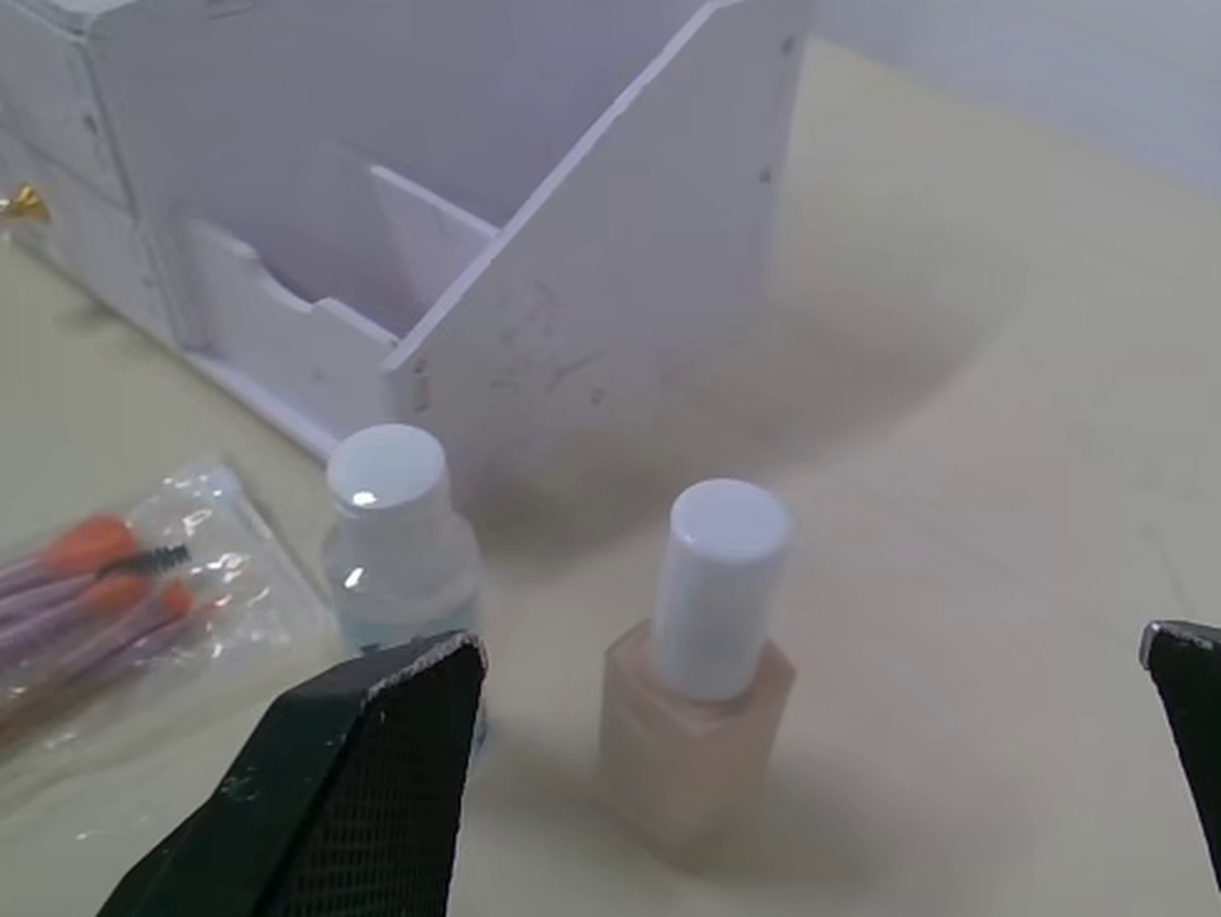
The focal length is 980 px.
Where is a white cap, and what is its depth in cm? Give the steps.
Position in the image: (726, 554)
Endpoints: (662, 581), (773, 600)
Size in the image = √((773 - 662)² + (600 - 581)²) = 113 px
Real size ≈ 2.2 cm
Depth = focal length · real size / size in the image = 980 · 2.2 / 113 = 19.1 cm
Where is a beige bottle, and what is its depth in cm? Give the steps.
Position in the image: (698, 679)
Endpoints: (619, 639), (789, 691)
Size in the image = √((789 - 619)² + (691 - 639)²) = 178 px
Real size ≈ 4.0 cm
Depth = focal length · real size / size in the image = 980 · 4.0 / 178 = 22.0 cm
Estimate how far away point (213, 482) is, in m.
0.320
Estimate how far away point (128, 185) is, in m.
0.298
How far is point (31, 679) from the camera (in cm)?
26.0
